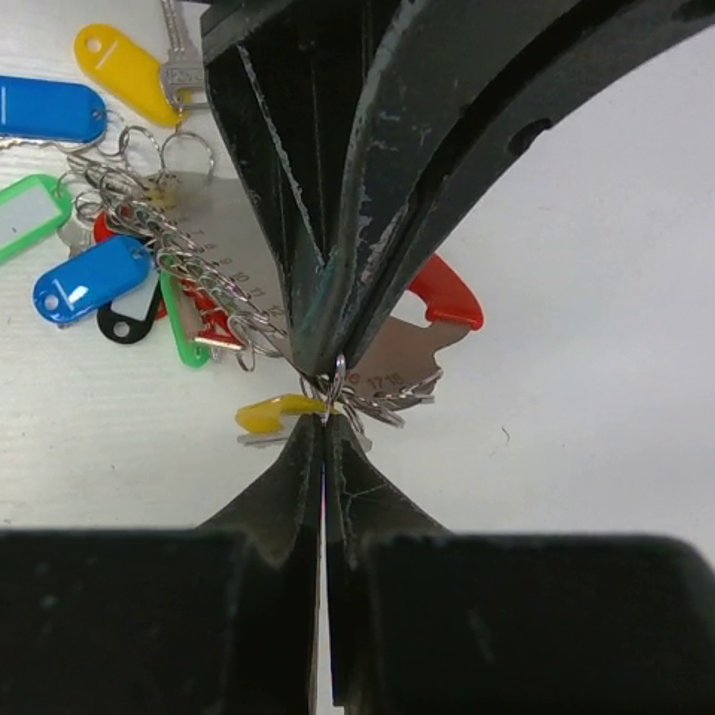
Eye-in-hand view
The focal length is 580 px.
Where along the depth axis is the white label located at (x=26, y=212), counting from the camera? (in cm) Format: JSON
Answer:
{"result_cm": 22.4}
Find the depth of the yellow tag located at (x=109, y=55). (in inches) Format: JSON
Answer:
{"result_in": 9.0}
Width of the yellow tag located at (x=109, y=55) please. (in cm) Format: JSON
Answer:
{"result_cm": 2.3}
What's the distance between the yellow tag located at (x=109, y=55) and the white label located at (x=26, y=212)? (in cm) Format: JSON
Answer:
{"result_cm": 7.0}
